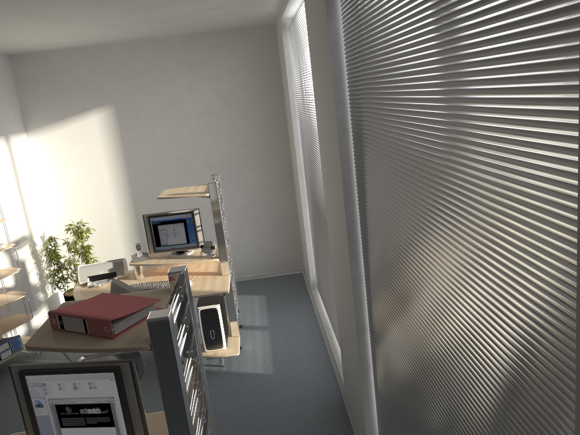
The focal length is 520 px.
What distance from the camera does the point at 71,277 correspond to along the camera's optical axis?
6417 millimetres

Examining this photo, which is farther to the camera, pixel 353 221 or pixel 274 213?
pixel 274 213

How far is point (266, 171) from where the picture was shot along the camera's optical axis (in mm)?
6317

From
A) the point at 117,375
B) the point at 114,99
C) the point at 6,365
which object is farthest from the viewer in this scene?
the point at 114,99

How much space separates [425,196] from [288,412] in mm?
2627

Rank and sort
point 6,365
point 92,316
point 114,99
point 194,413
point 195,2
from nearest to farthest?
point 92,316 < point 194,413 < point 195,2 < point 6,365 < point 114,99

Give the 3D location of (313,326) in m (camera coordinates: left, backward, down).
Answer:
(-0.23, -5.08, 1.06)

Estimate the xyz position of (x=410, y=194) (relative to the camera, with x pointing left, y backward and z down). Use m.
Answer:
(-0.41, -1.78, -0.08)

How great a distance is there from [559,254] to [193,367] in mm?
1656

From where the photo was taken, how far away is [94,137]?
19.9ft

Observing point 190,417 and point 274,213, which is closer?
point 190,417

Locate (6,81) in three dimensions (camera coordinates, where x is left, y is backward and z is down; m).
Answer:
(3.08, -5.67, -1.48)

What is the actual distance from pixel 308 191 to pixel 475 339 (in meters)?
4.02

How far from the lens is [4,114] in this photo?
217 inches

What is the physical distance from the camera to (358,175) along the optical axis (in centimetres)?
264

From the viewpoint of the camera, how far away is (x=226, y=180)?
20.7ft

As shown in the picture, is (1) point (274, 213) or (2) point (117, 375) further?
(1) point (274, 213)

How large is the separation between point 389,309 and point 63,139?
499 cm

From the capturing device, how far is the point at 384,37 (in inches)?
72.4

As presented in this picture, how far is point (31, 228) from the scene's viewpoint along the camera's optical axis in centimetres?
580

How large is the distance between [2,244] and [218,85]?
2838mm

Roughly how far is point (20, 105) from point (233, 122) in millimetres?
2410

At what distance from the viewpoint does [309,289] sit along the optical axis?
596 centimetres
